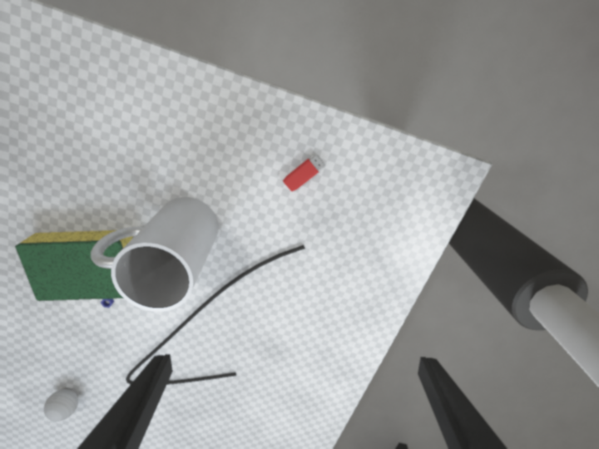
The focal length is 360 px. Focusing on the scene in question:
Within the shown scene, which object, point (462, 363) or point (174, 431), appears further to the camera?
point (462, 363)

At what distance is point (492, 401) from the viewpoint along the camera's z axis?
5.803 ft

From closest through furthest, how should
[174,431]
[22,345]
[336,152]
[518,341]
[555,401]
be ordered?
[336,152], [22,345], [174,431], [518,341], [555,401]

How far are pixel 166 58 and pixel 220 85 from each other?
0.053m

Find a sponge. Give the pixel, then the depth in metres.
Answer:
(68, 265), 0.388 metres

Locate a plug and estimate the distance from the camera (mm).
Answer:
(303, 173), 373 mm

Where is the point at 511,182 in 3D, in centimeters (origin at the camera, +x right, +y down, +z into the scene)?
(77.8, -15.4, 131.1)

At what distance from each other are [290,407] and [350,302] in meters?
0.202

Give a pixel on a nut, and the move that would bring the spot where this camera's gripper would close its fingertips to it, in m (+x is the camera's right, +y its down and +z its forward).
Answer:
(106,303), offset (-0.240, 0.057, 0.336)

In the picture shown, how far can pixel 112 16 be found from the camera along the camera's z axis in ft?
3.549

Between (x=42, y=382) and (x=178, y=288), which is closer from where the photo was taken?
(x=178, y=288)

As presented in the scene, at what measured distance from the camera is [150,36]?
1.105 metres

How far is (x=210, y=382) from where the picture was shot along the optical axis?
1.653ft

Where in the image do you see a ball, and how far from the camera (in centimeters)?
(61, 405), 47.5 centimeters

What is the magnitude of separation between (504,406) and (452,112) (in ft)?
4.923

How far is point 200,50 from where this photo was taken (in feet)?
3.681

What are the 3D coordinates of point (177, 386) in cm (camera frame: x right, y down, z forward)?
(-17.3, 23.0, 50.6)

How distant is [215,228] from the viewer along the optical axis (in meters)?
0.389

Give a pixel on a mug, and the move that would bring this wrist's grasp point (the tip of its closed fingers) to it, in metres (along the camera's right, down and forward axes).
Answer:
[155, 266], offset (-0.146, 0.001, 0.256)

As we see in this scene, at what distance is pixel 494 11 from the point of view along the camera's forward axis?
108.9 cm

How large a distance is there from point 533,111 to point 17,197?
1419 mm

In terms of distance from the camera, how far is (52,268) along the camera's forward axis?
1.276 ft
